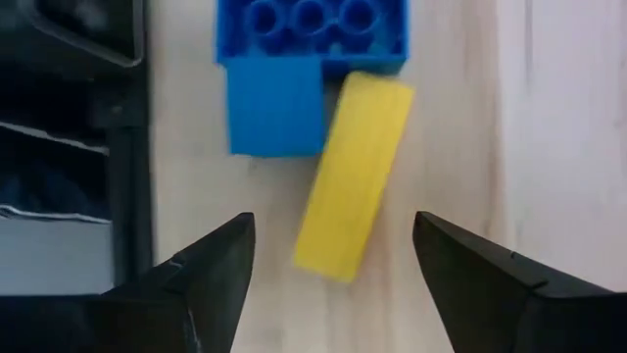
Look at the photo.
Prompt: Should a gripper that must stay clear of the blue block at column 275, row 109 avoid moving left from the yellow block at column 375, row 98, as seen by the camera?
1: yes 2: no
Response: 1: yes

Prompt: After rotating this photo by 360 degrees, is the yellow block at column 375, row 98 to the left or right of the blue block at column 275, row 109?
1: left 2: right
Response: 2: right

